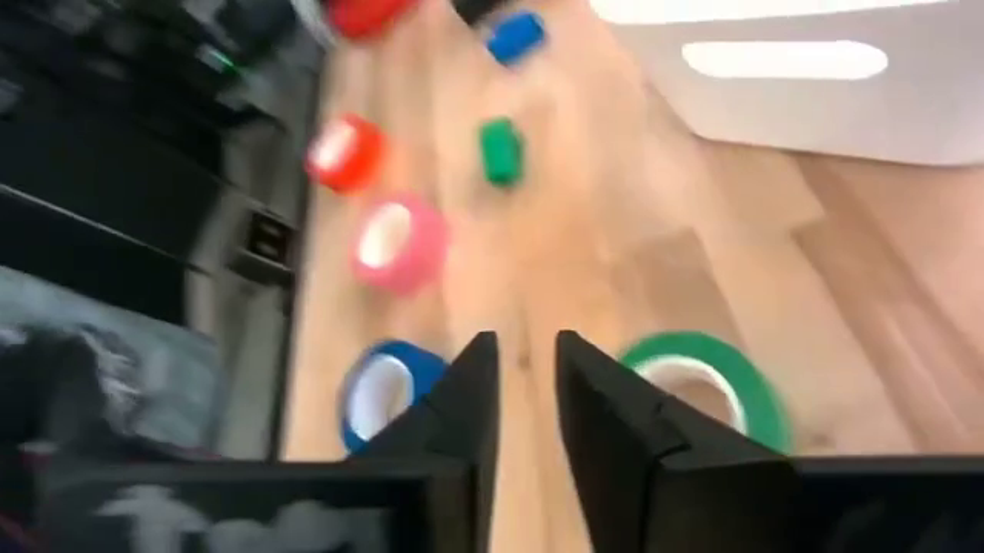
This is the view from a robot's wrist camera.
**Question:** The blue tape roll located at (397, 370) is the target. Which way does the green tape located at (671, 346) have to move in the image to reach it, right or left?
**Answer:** left

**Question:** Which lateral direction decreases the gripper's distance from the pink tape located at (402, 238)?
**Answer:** left

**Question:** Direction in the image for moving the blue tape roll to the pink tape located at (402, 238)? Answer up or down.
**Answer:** up

